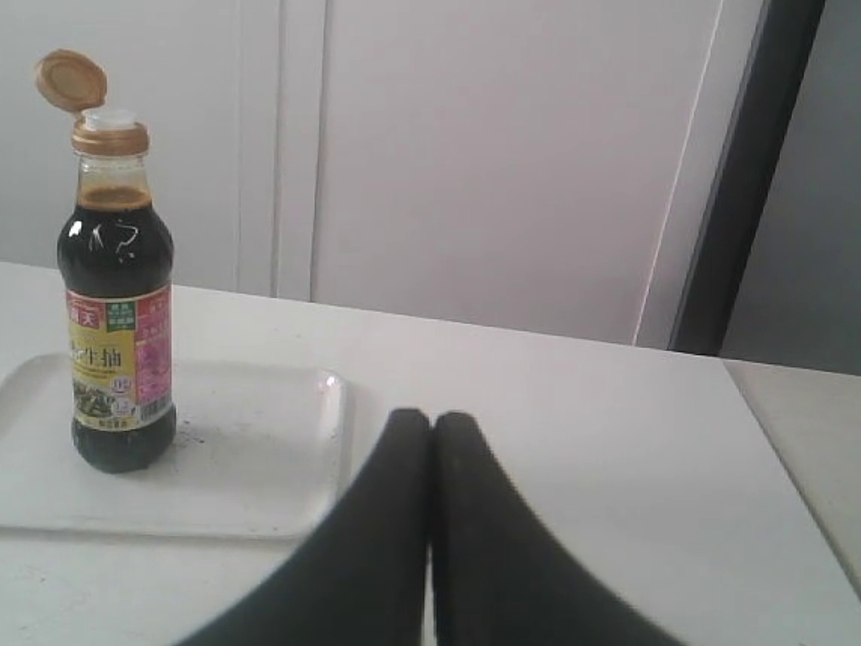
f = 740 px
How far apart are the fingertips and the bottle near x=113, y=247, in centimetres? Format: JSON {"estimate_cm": 37.3}
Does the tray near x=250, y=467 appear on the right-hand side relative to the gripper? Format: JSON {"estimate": false}
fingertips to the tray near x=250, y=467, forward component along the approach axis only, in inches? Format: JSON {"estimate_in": 13.3}
